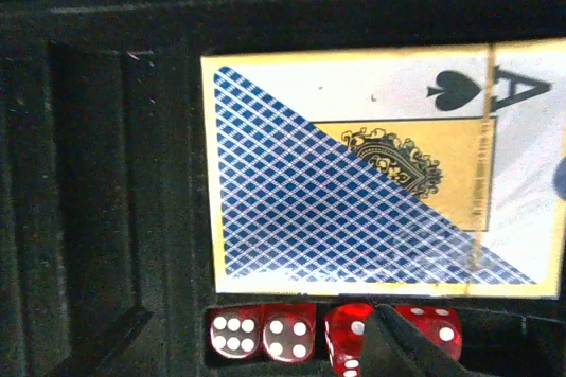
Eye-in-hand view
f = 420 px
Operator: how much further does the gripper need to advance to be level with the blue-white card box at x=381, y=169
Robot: In the gripper's forward direction, the gap from the tips to the blue-white card box at x=381, y=169 measures 2.6 centimetres.
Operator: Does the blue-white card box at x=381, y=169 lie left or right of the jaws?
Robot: Relative to my fingers, the blue-white card box at x=381, y=169 is on my right.
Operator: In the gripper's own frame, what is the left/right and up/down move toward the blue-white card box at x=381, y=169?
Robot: The in-plane displacement from the gripper axis to the blue-white card box at x=381, y=169 amounts to 3.1 centimetres to the right and 2.8 centimetres up.
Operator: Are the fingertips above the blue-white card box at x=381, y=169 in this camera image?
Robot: No.
